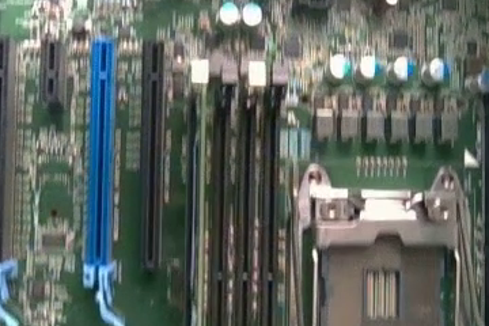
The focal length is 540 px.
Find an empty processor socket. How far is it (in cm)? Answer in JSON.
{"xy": [381, 298], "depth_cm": 22.1}
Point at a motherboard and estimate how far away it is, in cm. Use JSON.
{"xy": [57, 209], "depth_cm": 22.2}
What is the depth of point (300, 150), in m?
0.225
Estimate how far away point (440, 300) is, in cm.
22.1
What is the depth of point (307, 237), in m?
0.221
